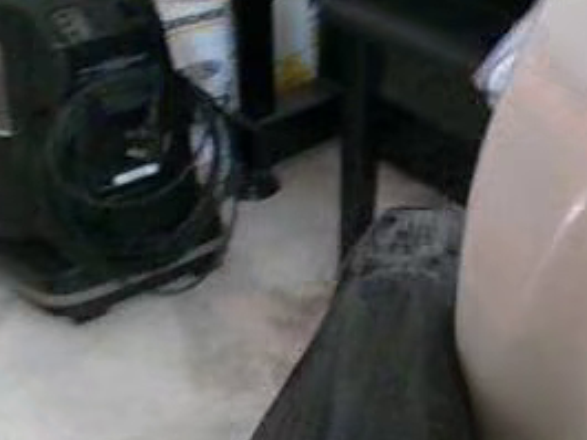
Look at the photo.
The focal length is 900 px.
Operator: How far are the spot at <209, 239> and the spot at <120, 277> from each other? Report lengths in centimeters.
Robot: 12.3 centimeters
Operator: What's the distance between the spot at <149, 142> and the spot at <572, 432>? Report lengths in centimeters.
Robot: 101.0 centimeters
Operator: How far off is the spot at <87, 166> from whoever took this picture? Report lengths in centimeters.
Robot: 103.4 centimeters
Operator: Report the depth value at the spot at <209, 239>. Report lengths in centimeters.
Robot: 117.9 centimeters
